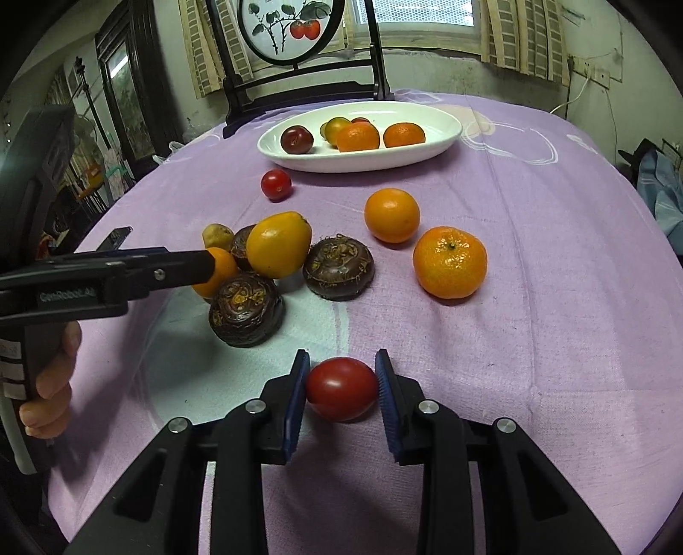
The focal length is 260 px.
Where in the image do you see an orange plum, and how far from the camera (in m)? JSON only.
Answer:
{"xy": [280, 245], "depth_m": 0.138}

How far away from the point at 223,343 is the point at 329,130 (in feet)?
0.85

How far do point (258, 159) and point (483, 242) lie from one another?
0.31m

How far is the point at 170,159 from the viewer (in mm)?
433

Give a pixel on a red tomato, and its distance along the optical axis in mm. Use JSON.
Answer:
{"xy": [342, 389], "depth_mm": 98}

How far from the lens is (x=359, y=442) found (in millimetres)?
104

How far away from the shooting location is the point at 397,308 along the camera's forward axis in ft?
0.48

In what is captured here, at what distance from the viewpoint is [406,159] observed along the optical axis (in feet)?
0.70

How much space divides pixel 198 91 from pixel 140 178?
904 millimetres

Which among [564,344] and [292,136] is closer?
[564,344]

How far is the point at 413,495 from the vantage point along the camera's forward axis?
0.08 m

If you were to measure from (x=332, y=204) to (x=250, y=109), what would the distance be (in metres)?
0.49

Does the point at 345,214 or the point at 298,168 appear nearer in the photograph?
the point at 345,214

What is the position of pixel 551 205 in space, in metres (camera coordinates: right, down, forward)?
(0.192, -0.079, 0.176)

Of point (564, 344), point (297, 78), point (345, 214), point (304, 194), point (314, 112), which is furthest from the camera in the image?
point (297, 78)

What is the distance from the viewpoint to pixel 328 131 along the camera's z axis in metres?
0.27

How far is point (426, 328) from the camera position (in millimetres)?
134

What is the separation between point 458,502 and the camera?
41 mm

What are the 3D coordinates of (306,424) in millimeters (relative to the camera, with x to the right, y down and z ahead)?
(-17, 63, 113)
